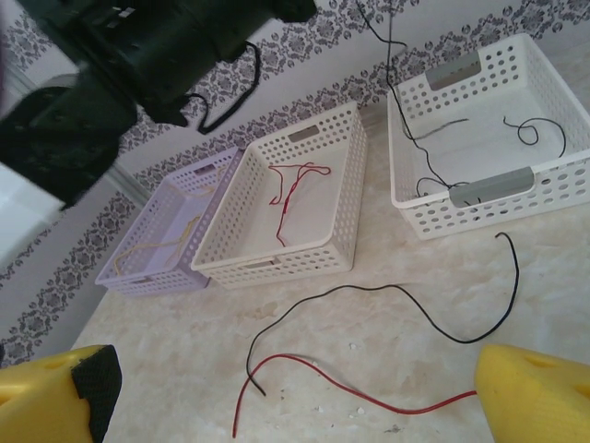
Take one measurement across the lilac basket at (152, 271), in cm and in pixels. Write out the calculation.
Physical span ≈ 36.4 cm
Edge pixels: (142, 295), (240, 149)
Apparent span = √((240 − 142)² + (295 − 149)²) = 176 px
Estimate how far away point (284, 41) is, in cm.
66.4
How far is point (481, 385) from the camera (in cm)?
9.2
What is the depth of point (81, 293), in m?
0.877
